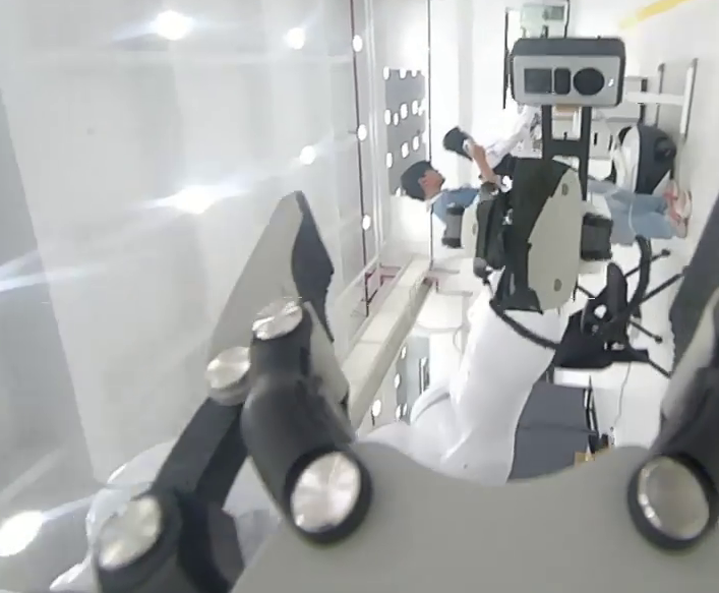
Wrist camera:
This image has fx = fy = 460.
Please report the distance between the lens and the surface at (x=31, y=365). Round it.
Answer:
around 4.9 m
Length of the straight line joining the surface at (x=31, y=365) and the surface at (x=669, y=255)? Round it.
Answer:
around 5.0 m
Which is farther from the spot the photo was taken from, the surface at (x=669, y=255) or the surface at (x=592, y=52)?
Answer:
the surface at (x=669, y=255)
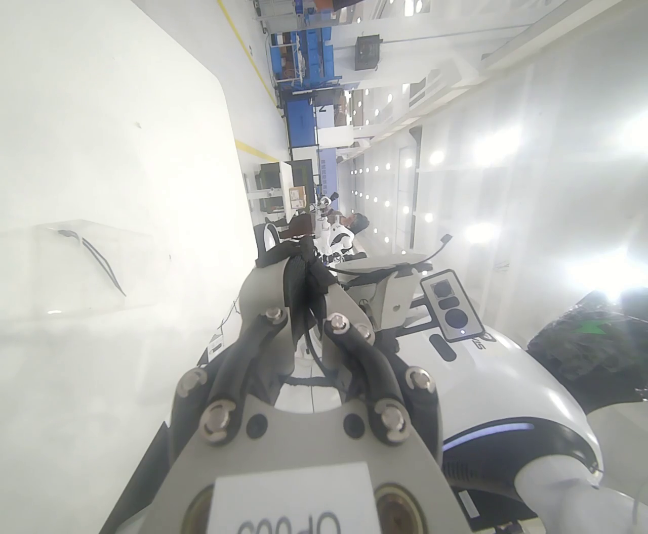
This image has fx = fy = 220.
Please report the distance between the lens and the surface at (x=266, y=132). Round it.
Answer:
around 4.0 m
Length of the straight line joining the surface at (x=517, y=321) and the surface at (x=96, y=103)? Round it.
Answer:
around 5.0 m
Which is farther from the spot the photo was taken from, the surface at (x=96, y=103) or the surface at (x=188, y=120)?
Answer:
the surface at (x=188, y=120)
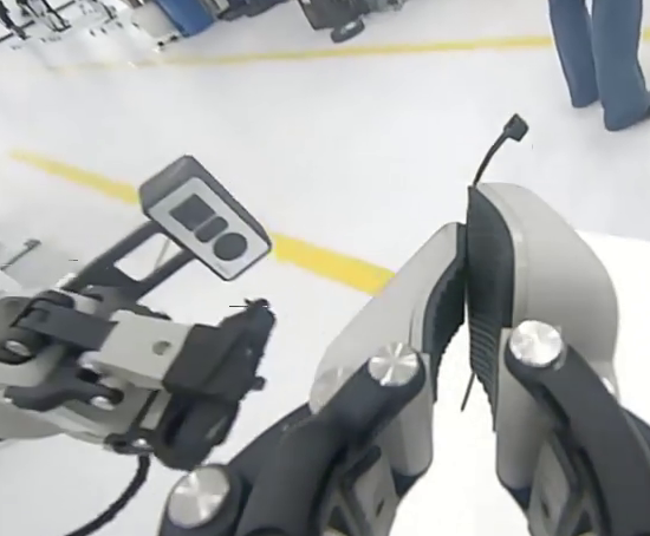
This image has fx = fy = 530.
Please report the distance between the lens and the surface at (x=545, y=79). Round it.
Answer:
around 2.0 m
Length of the straight line joining the surface at (x=545, y=79) and the surface at (x=299, y=60)? Round it.
Answer:
around 2.0 m
Which is farther from the spot the photo was taken from, the surface at (x=605, y=502) or the surface at (x=528, y=287)?
Answer:
the surface at (x=528, y=287)
